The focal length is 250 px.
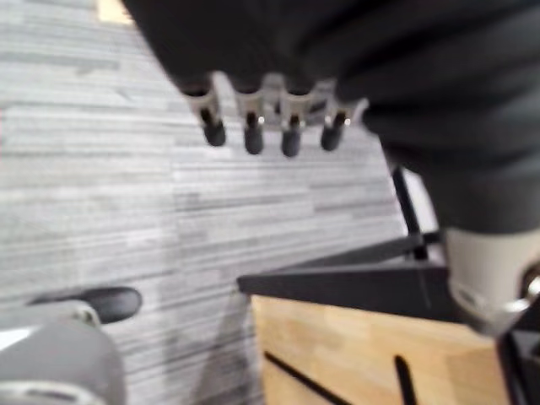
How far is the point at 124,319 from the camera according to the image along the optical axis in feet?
1.609

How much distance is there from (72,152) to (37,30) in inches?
12.56

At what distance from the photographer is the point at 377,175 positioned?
92.9 centimetres

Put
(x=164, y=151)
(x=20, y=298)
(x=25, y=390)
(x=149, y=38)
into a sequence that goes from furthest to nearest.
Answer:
(x=164, y=151) > (x=20, y=298) > (x=25, y=390) > (x=149, y=38)

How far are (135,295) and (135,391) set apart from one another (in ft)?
0.576

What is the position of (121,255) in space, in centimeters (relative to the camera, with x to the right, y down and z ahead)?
(-32.5, 9.4, 53.3)

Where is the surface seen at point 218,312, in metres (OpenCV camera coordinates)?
(-0.132, 0.229, 0.572)

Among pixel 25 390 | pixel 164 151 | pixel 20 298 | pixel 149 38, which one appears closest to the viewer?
pixel 149 38

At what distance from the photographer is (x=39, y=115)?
54.1 cm

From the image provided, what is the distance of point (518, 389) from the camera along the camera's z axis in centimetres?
14.6

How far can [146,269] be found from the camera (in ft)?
1.779

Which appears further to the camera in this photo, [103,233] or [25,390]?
[103,233]

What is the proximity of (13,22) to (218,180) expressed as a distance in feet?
1.913

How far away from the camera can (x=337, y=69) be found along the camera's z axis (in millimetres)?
59

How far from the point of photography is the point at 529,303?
6.3 centimetres

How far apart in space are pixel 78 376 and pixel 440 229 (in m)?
0.176

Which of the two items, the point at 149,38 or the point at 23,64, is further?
the point at 23,64

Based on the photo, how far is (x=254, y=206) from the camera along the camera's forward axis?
2.239ft

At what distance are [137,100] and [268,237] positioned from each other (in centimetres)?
47.1

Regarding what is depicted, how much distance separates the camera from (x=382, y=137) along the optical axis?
66 millimetres

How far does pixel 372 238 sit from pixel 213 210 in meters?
0.511

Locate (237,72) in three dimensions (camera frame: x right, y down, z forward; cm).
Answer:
(-1.1, -3.9, 7.2)

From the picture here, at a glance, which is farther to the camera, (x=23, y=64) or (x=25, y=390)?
(x=23, y=64)
